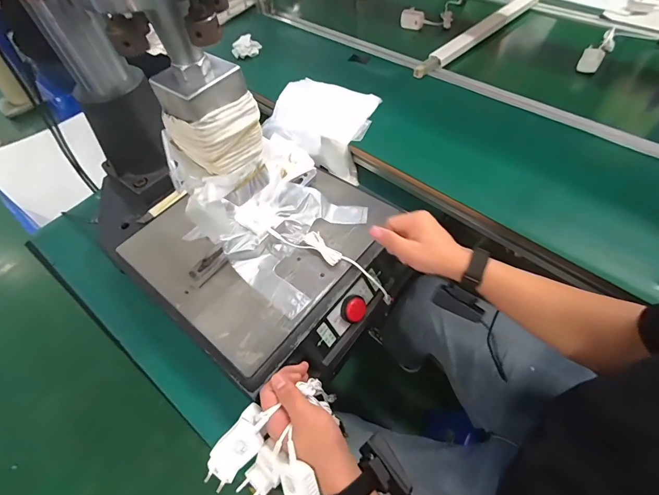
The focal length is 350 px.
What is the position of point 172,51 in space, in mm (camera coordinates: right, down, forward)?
(-158, -198, 353)

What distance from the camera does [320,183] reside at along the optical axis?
0.656 meters

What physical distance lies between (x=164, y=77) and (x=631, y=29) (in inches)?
43.52

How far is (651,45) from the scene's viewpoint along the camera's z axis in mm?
823

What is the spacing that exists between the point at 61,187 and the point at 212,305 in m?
0.797

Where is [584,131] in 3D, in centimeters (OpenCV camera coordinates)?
(48.3, -22.1, 66.8)

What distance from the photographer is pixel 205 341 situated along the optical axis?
1.627 feet

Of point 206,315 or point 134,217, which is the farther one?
point 134,217

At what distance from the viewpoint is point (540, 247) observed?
0.541m

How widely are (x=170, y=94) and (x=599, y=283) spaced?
60.6cm

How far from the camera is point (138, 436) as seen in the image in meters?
1.105

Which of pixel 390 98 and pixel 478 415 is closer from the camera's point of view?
pixel 478 415

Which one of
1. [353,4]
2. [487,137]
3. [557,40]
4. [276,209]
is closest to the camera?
[276,209]

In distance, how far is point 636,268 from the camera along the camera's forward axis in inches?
20.31

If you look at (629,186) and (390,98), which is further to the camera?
(390,98)

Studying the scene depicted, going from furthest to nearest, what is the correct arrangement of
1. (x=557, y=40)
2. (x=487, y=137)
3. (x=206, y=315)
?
(x=557, y=40)
(x=487, y=137)
(x=206, y=315)

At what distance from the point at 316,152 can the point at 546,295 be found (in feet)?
1.591

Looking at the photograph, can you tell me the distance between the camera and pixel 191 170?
17.31 inches

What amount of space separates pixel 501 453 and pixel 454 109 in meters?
0.650

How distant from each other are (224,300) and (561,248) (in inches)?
20.54

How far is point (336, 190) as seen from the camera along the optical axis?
651 mm

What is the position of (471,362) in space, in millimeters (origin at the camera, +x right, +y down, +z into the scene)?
(254, 205, 628)

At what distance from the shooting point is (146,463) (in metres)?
1.091
